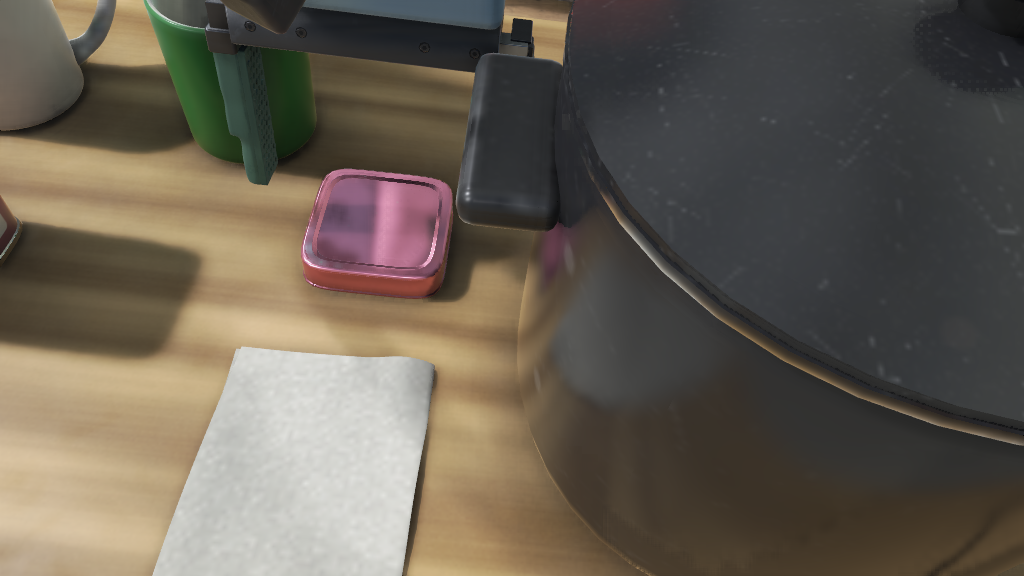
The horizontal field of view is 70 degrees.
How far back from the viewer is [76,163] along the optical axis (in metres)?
0.435

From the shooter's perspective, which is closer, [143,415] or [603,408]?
[603,408]

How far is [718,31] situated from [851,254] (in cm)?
8.0

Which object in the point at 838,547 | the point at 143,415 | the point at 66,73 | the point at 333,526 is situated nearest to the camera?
the point at 838,547

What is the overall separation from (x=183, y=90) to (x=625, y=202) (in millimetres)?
317

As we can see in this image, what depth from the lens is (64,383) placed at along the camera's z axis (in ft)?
1.150

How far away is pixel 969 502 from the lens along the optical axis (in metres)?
0.190

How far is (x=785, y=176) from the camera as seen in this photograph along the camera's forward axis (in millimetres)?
182

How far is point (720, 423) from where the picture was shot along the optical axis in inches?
7.95

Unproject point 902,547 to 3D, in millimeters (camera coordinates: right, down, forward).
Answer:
(116, 77, 218)

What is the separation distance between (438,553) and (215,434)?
11.7cm

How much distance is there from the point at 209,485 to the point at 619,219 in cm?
23.4

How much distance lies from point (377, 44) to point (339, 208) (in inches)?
5.04

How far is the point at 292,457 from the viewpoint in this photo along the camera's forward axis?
1.105 feet

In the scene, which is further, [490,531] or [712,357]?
[490,531]

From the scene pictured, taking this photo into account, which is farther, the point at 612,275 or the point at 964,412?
the point at 612,275

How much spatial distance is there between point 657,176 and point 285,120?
0.994ft

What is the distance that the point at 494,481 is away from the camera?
1.118 feet

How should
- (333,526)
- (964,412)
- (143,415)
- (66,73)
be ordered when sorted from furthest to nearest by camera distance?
(66,73) → (143,415) → (333,526) → (964,412)

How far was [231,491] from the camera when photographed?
0.325m

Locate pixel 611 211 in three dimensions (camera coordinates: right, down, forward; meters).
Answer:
(0.027, -0.021, 0.200)

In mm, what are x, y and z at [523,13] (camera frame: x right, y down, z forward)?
(30, -708, 1897)

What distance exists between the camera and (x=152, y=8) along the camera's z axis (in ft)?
1.228
